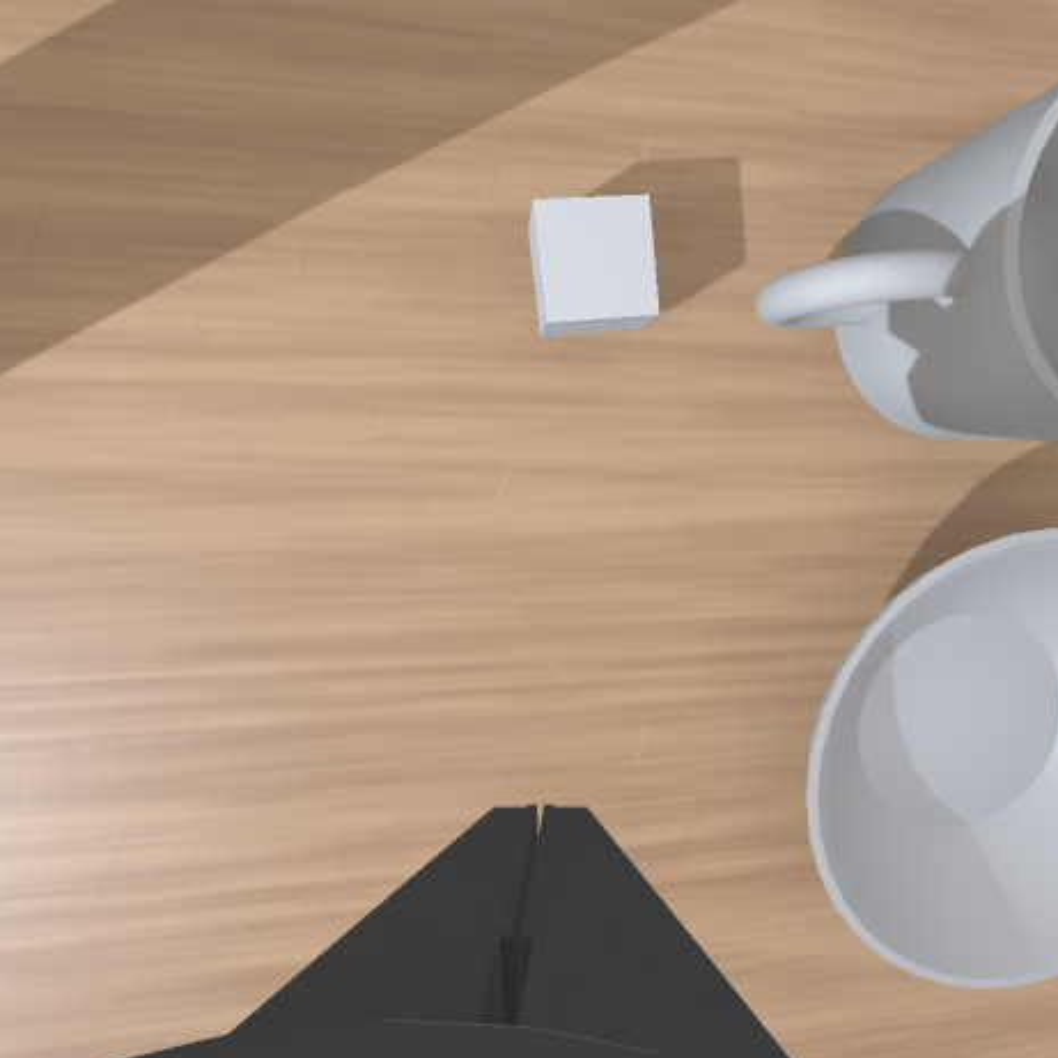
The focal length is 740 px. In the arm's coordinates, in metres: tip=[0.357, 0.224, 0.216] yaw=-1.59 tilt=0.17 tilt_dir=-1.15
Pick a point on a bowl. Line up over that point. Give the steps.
Bowl: pixel (1022, 758)
Spot straight below the gripper: (519, 628)
Error right in the image ~ 0.164 m
Error up in the image ~ -0.051 m
Image right, in the arm's axes = (cos(yaw), sin(yaw)) = (cos(-1.59), sin(-1.59)) = (-0.019, -1.000)
Image up, in the arm's axes = (-sin(yaw), cos(yaw)) = (1.000, -0.019)
Move = error right * image right + error up * image up = 0.164 * (-0.019, -1.000) + (-0.051) * (1.000, -0.019) = (-0.054, -0.163) m
Target = tip + move = (0.357, 0.224) + (-0.054, -0.163) = (0.303, 0.061) m
Distance to move = sqrt((-0.054)**2 + (-0.163)**2) = 0.172 m
Lined up before the move (within 0.02 m)? 0.172 >= 0.02, so no
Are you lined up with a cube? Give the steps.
Cube: pixel (593, 265)
Spot straight below the gripper: (519, 628)
Error right in the image ~ 0.018 m
Error up in the image ~ 0.094 m
Image right, in the arm's axes = (cos(yaw), sin(yaw)) = (cos(-1.59), sin(-1.59)) = (-0.019, -1.000)
Image up, in the arm's axes = (-sin(yaw), cos(yaw)) = (1.000, -0.019)
Move = error right * image right + error up * image up = 0.018 * (-0.019, -1.000) + 0.094 * (1.000, -0.019) = (0.094, -0.020) m
Target = tip + move = (0.357, 0.224) + (0.094, -0.020) = (0.451, 0.204) m
Distance to move = sqrt(0.094**2 + (-0.020)**2) = 0.096 m
Lined up (within 0.02 m)? 0.096 >= 0.02, so no
